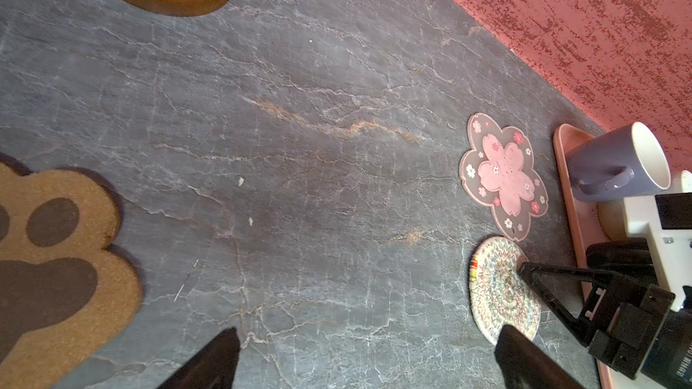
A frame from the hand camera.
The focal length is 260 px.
the brown paw coaster @ 68,288 offset left or right:
Left by 15.8 cm.
the brown paw coaster @ 68,288 camera depth:
13.9 cm.
the flower coaster @ 501,181 offset from gripper (L/R):
Right by 16.9 cm.
